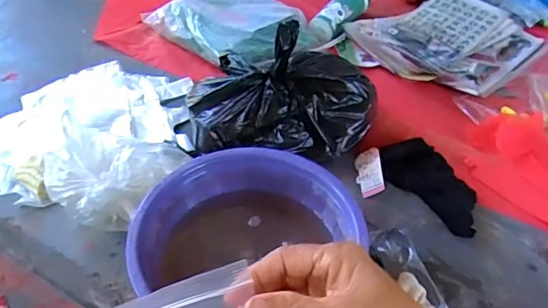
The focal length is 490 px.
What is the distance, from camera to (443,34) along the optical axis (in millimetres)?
1057

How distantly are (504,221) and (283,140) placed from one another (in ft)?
1.201

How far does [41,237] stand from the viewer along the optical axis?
755 millimetres

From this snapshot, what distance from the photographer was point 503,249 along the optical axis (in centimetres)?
72.2

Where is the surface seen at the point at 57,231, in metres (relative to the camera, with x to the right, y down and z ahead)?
(-0.336, 0.120, 0.762)

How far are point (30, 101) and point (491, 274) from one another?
88.3 cm

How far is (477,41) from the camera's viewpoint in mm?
1048

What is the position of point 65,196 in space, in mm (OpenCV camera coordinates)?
(-298, 60, 703)

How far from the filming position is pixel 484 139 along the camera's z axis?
0.845m

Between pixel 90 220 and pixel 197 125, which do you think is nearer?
pixel 90 220

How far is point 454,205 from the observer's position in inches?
29.07

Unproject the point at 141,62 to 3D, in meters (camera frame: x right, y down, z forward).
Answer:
(-0.294, -0.204, 1.092)

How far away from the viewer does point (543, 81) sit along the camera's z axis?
36.31 inches

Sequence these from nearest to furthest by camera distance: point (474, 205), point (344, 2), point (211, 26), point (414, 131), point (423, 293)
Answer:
point (423, 293), point (474, 205), point (414, 131), point (211, 26), point (344, 2)

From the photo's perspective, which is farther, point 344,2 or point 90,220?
point 344,2

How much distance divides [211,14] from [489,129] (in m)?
0.603

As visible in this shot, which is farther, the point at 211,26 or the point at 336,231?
the point at 211,26

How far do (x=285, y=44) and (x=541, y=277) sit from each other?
481mm

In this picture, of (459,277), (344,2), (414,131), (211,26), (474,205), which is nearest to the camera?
(459,277)

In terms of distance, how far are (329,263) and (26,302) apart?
2.534ft

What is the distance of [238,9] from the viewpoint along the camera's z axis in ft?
3.577

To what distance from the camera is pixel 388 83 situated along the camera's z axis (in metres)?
0.977

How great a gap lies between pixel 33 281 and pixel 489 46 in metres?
1.017
